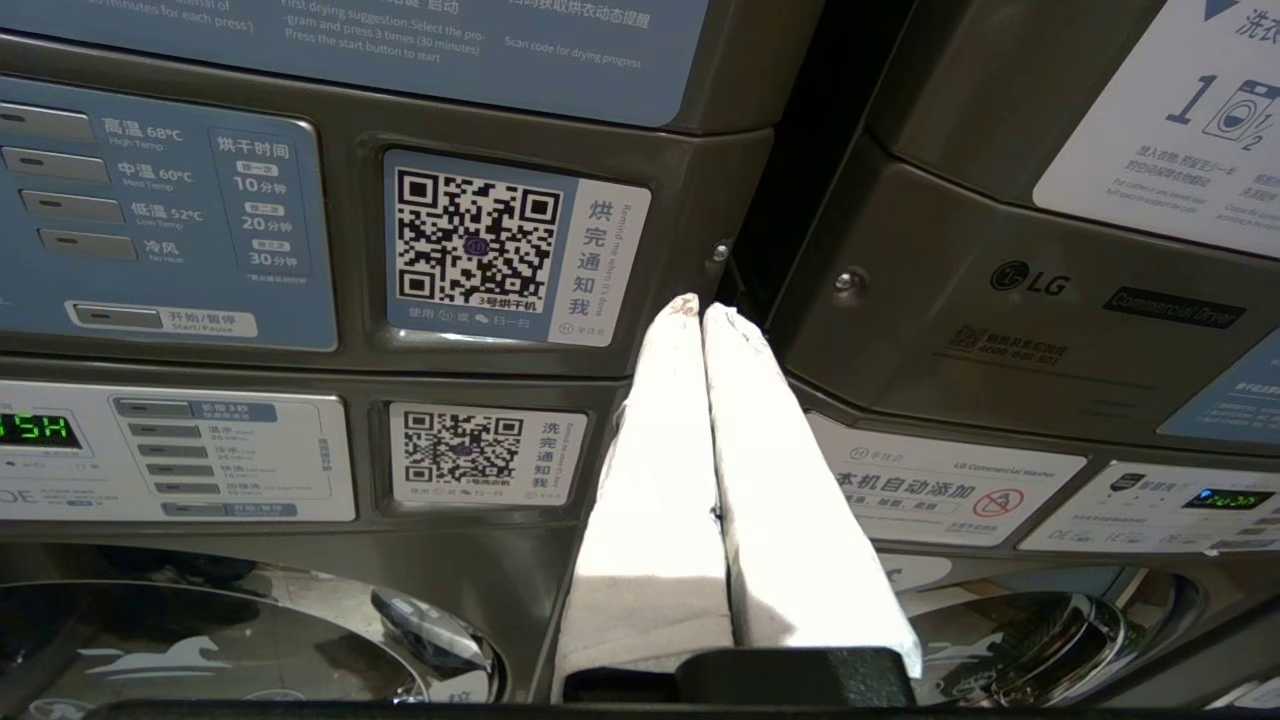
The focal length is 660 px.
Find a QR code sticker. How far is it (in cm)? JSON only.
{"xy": [477, 223], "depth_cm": 25.6}
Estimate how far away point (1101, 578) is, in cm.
57.4
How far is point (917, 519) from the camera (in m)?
0.44
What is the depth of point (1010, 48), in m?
0.24
